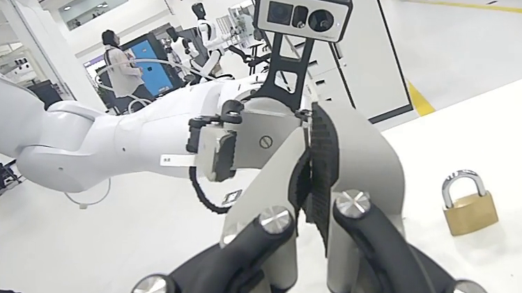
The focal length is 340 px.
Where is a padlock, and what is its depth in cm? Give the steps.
Position in the image: (469, 214)
Edge pixels: (445, 208), (490, 194)
Size in pixels = sqrt((490 - 445)**2 + (208 - 194)**2) = 47 px
Actual size ~ 4.2 cm
Distance = focal length * actual size / size in pixels = 340 * 4.2 / 47 = 30.4 cm
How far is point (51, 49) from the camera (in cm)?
447.3
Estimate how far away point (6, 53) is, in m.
5.591
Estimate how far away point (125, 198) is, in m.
3.280
